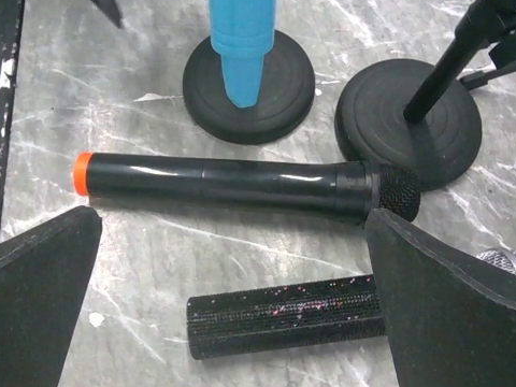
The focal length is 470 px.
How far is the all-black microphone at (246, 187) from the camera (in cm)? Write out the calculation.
Real span ≈ 24.0 cm
Opposite edges: (74, 183), (420, 193)
Span in the image = √((420 - 74)² + (193 - 183)²) = 346 px
Depth = focal length × real span / span in the image = 470 × 24.0 / 346 = 32.6 cm
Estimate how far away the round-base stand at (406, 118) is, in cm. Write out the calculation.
Real span ≈ 11.2 cm
Opposite edges: (343, 92), (478, 149)
Span in the image = √((478 - 343)² + (149 - 92)²) = 147 px
Depth = focal length × real span / span in the image = 470 × 11.2 / 147 = 35.8 cm
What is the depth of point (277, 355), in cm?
31.0
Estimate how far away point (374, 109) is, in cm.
36.6
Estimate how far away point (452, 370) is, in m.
0.089
